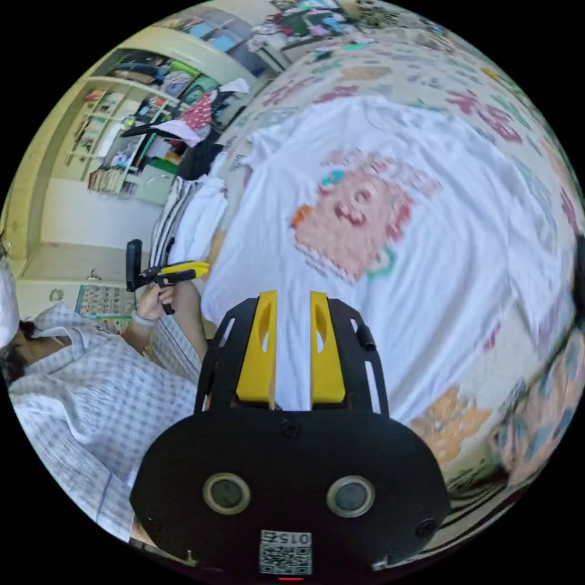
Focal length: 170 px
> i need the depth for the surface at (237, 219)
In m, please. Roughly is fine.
0.35 metres
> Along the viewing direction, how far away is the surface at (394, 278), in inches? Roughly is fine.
8 inches
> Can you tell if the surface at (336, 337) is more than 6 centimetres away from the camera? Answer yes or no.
Yes
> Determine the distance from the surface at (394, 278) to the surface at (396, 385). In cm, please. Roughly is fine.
14 centimetres
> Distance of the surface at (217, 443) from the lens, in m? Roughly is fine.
0.04 metres
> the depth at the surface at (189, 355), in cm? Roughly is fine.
43 centimetres
